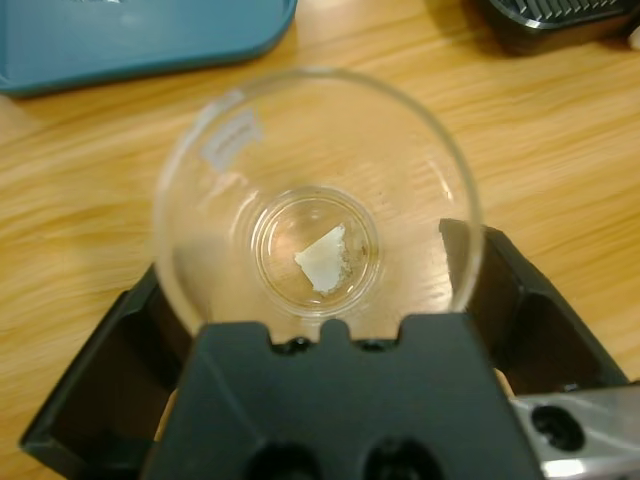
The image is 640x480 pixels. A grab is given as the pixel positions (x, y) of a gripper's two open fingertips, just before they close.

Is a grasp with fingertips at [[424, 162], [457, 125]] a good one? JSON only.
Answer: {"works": true}

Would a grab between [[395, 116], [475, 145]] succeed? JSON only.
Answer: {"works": false, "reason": "finger_hits_object"}

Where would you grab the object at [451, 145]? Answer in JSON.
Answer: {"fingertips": [[401, 154], [469, 109]]}

